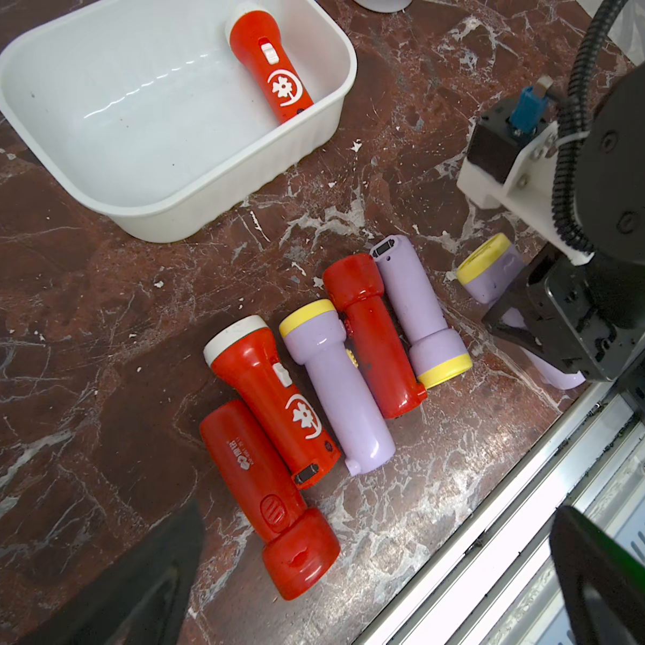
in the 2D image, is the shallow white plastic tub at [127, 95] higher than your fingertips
Yes.
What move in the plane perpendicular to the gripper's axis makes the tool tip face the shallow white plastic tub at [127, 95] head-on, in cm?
22 cm left and 11 cm up, roughly.
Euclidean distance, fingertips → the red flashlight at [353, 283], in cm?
That's about 20 cm.
